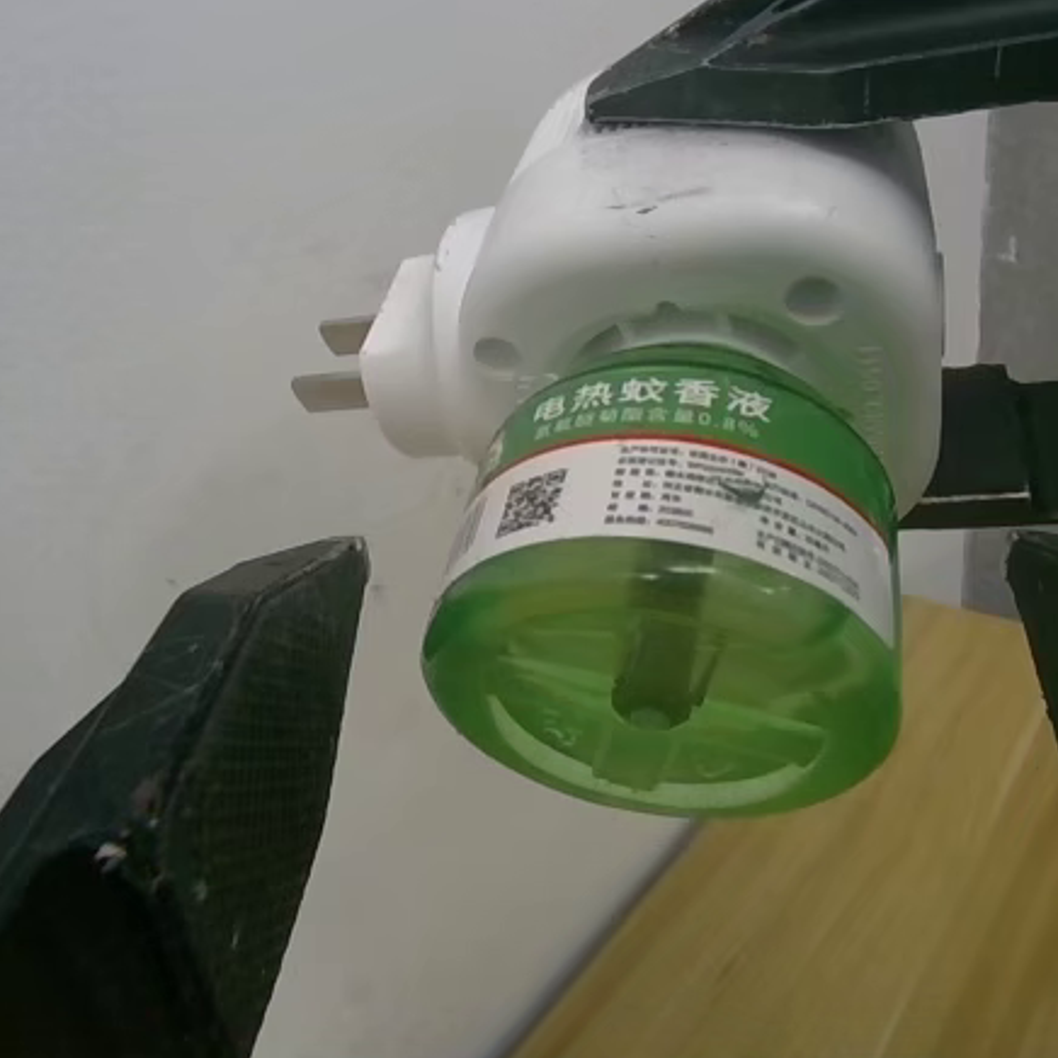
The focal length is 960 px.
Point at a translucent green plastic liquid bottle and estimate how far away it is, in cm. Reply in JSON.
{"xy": [663, 636], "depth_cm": 7.8}
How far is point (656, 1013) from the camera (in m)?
0.34
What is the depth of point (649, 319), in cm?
9.3
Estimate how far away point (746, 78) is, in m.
0.09
